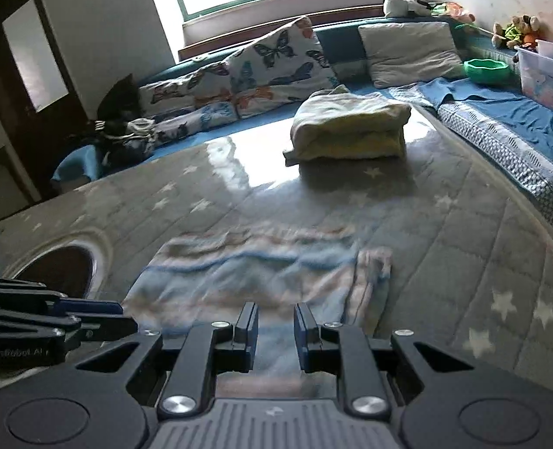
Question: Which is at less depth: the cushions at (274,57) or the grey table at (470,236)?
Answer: grey table

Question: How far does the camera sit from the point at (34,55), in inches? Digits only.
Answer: 72.8

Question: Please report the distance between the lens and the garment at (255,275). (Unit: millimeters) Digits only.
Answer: 224

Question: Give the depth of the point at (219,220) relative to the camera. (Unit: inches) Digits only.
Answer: 14.2

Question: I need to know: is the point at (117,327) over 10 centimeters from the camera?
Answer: yes

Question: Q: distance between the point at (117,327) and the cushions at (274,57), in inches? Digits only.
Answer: 69.1

